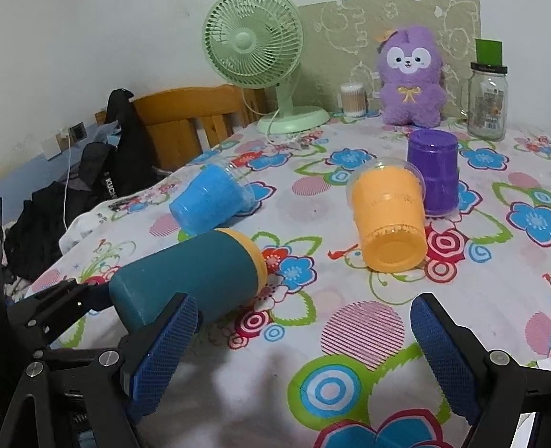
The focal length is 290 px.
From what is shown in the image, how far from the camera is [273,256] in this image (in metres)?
0.279

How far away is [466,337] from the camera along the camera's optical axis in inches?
2.89

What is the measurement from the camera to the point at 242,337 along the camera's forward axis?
20.8cm

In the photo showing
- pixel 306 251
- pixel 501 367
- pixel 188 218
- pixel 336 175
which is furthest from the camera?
pixel 336 175

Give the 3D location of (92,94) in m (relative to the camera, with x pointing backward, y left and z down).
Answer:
(-1.163, 0.938, -0.633)

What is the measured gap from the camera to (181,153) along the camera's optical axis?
3.325 feet

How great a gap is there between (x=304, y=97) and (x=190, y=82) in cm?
40.8

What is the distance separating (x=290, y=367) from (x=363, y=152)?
360 mm

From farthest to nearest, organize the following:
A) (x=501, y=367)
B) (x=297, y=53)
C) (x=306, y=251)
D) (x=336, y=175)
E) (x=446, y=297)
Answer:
(x=297, y=53)
(x=336, y=175)
(x=306, y=251)
(x=446, y=297)
(x=501, y=367)

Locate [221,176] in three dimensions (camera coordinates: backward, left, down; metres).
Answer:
(-0.314, 0.059, -0.051)

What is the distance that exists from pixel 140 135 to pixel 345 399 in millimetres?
1086

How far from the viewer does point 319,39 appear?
0.596m

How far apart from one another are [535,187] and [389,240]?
0.266 metres

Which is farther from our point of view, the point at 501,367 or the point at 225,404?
the point at 225,404

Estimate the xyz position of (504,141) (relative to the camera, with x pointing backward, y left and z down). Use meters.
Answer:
(-0.396, -0.409, -0.149)

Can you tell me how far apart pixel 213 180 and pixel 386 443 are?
11.29 inches

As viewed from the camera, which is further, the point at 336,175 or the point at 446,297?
the point at 336,175

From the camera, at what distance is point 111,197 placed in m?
0.921

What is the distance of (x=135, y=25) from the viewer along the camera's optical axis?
31.91 inches

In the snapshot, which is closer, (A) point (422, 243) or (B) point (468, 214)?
(A) point (422, 243)

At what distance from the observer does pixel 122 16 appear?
2.656 ft

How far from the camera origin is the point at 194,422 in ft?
0.507

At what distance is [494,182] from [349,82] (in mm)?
448
